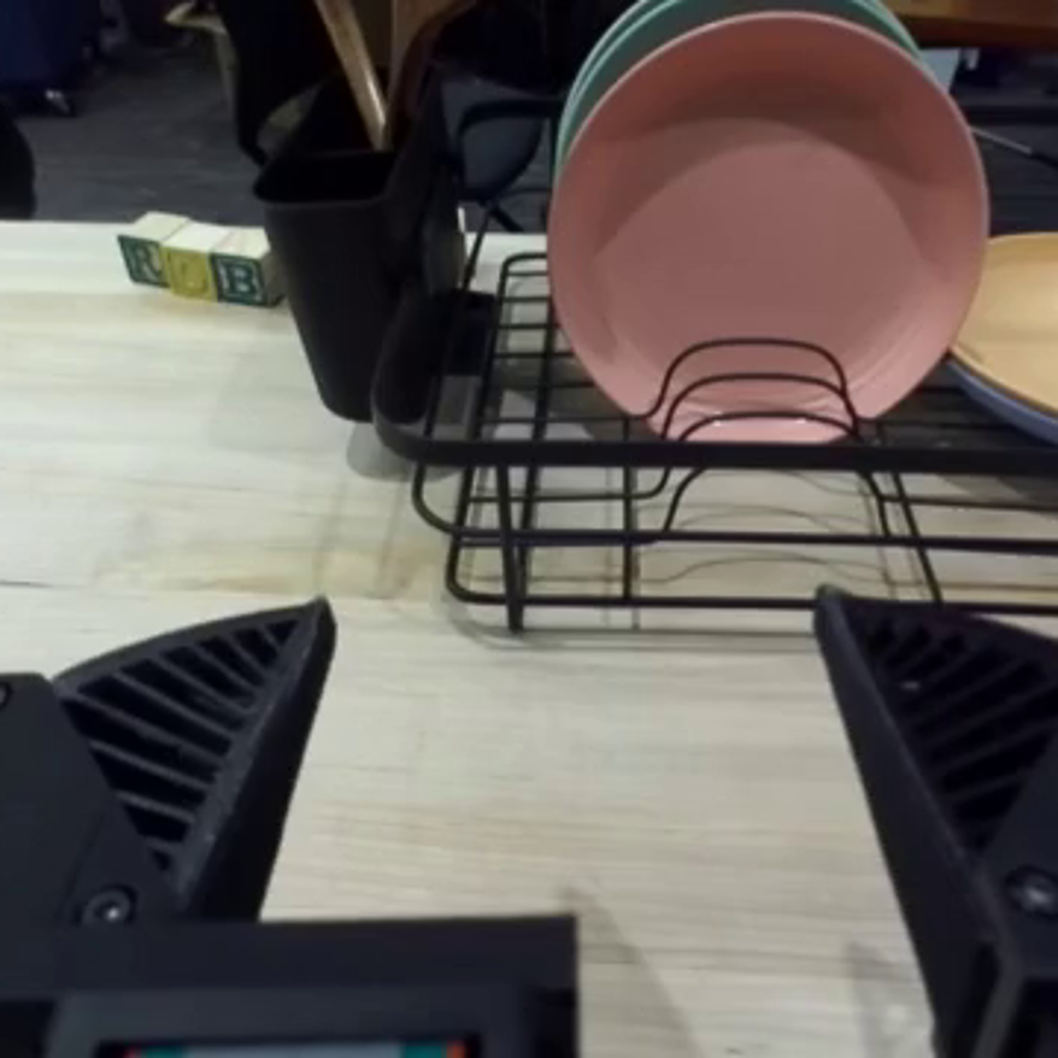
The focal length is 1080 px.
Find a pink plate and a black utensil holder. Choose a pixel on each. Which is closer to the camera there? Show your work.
Pink plate: pixel (771, 210), depth ≈ 44.5 cm
Black utensil holder: pixel (392, 192), depth ≈ 38.5 cm
Comparison: 38.5 < 44.5
Closer: black utensil holder
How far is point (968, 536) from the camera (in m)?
0.434
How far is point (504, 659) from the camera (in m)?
0.385
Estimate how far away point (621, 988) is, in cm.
29.2
